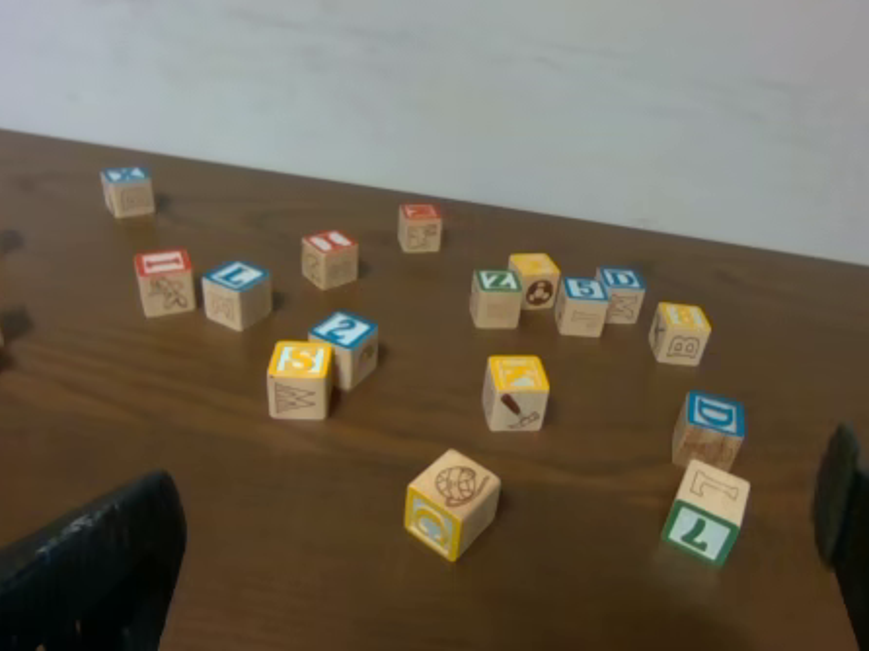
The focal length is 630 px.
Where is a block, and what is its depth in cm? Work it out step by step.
Pixel: (453, 492)
Opposite edges: (419, 538), (482, 466)
Apparent size = √((482 - 419)² + (538 - 466)²) = 96 px
Actual size ≈ 4.2 cm
Depth = focal length · actual size / apparent size = 630 · 4.2 / 96 = 27.6 cm
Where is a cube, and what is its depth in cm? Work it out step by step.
Pixel: (708, 507)
Opposite edges: (692, 554), (724, 472)
Apparent size = √((724 - 692)² + (554 - 472)²) = 88 px
Actual size ≈ 4.1 cm
Depth = focal length · actual size / apparent size = 630 · 4.1 / 88 = 29.4 cm
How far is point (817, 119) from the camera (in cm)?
54.8
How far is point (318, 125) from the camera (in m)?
0.586
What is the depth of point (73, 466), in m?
0.294
